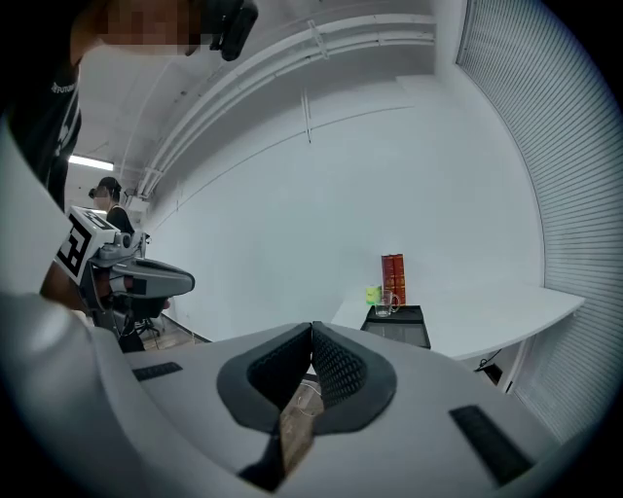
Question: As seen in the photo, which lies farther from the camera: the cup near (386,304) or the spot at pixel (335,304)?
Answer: spot at pixel (335,304)

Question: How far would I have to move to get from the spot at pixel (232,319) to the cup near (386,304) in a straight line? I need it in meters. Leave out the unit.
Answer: 1.49

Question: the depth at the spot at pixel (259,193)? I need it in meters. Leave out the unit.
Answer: 1.22

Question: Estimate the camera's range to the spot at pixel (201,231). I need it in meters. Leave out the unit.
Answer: 1.59

